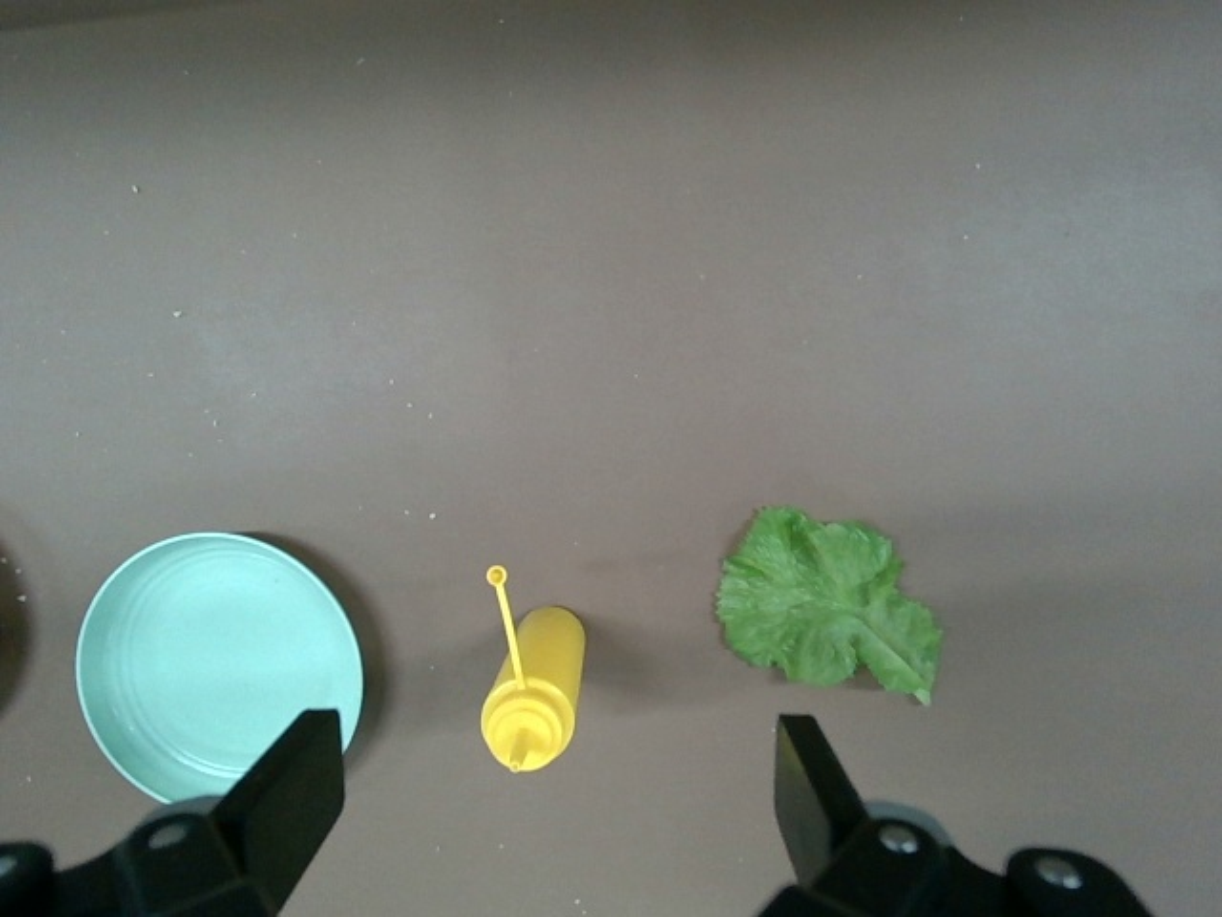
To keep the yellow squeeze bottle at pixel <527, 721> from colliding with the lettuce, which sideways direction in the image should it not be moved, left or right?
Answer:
right
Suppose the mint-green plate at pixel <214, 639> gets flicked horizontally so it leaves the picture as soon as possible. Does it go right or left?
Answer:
left
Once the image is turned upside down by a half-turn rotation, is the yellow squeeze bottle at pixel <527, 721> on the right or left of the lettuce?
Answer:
right
